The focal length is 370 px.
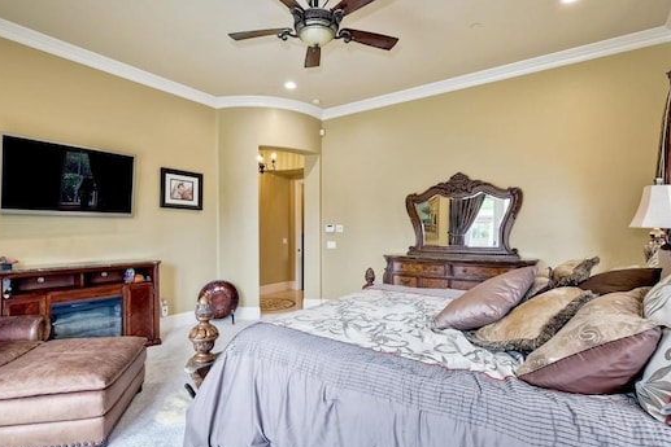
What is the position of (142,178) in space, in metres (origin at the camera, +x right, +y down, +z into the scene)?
(-2.31, -0.53, 4.25)

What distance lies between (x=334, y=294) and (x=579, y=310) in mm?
4236

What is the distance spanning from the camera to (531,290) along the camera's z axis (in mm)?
2062

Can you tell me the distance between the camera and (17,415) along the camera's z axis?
1.84 meters

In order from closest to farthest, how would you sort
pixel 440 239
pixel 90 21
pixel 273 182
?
pixel 90 21
pixel 440 239
pixel 273 182

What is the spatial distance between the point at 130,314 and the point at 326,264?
111 inches

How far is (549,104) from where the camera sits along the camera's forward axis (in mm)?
4047

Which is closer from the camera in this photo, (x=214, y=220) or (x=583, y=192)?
(x=583, y=192)

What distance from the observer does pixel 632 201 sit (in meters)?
3.65

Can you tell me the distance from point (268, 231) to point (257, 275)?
234cm

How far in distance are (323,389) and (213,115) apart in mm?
4578

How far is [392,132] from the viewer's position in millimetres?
5081

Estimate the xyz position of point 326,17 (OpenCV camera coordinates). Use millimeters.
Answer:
(-64, -1287, 2324)

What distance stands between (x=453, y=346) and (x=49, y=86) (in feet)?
14.0

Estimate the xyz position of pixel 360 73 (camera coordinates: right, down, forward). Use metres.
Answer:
(0.27, -1.73, 4.29)

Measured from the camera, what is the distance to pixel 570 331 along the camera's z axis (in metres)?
1.31

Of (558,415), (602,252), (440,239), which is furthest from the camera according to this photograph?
(440,239)

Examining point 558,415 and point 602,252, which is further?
point 602,252

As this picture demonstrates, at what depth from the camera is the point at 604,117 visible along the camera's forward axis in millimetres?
3783

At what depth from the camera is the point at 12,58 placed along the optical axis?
327cm

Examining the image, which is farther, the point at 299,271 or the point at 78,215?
the point at 299,271

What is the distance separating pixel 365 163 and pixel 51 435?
4431 millimetres

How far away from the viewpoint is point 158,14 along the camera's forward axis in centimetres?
308
